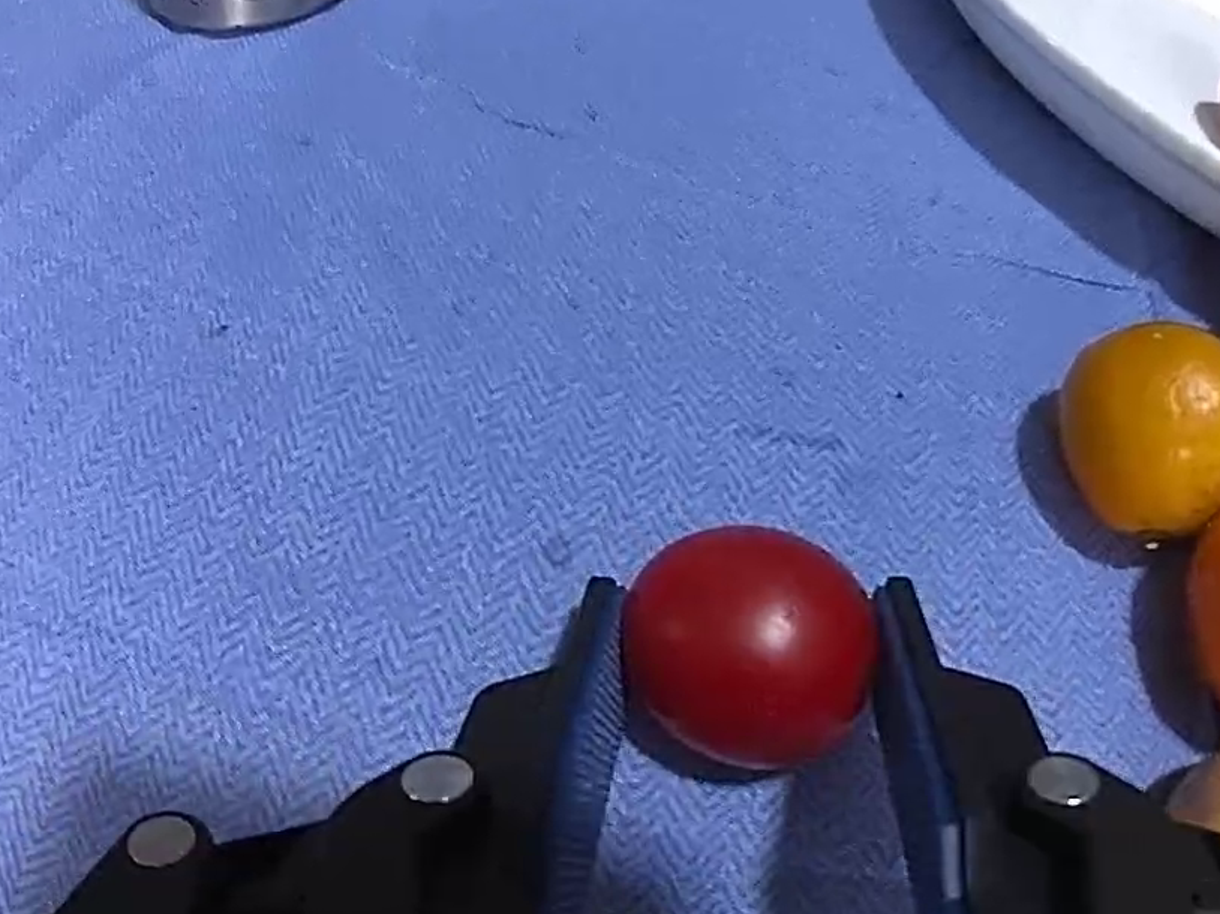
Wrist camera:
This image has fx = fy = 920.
| the red tomato @ 747,640 depth from viewpoint | 0.101 m |
| the red tomato @ 747,640 breadth | 0.030 m |
